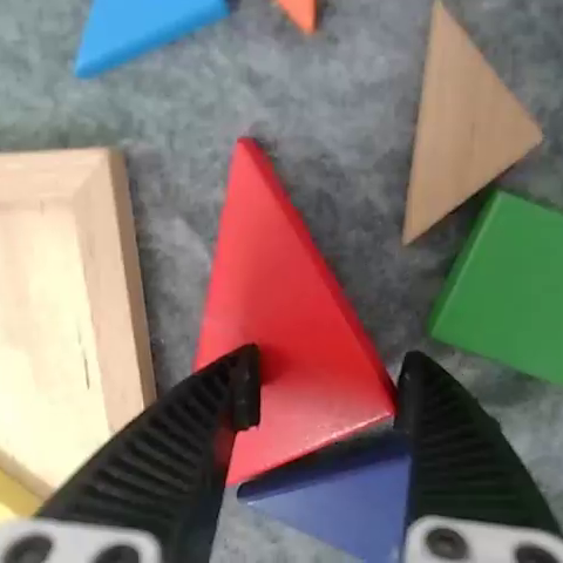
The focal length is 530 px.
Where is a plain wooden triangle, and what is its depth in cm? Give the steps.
Pixel: (463, 117)
Edges: (416, 121), (541, 138)
Size in pixels = sqrt((541 - 416)**2 + (138 - 121)**2) = 126 px
Real size ~ 2.5 cm
Distance = focal length * real size / size in pixels = 530 * 2.5 / 126 = 10.5 cm
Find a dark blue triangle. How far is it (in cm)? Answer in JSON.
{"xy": [346, 504], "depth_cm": 13.5}
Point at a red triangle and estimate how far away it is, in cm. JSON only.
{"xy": [276, 317], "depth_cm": 12.8}
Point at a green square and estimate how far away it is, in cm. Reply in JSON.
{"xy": [534, 287], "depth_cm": 11.6}
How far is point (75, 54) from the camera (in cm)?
11.9
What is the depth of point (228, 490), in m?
0.151
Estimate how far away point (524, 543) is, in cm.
7.2
